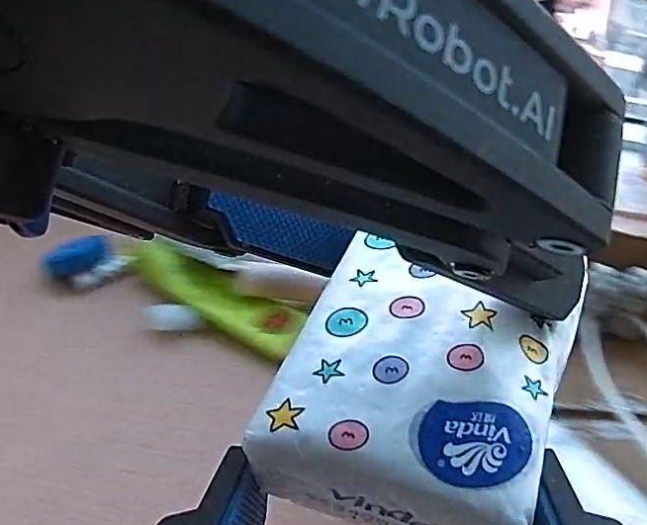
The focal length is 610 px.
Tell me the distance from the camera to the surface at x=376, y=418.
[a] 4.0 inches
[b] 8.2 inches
a
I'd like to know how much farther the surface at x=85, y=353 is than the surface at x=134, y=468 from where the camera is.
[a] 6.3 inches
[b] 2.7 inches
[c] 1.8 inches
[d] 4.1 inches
b
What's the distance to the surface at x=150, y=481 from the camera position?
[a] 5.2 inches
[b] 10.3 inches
b
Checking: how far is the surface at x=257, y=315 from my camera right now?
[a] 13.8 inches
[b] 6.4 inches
a
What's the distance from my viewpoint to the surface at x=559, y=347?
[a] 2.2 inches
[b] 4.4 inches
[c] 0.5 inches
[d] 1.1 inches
b
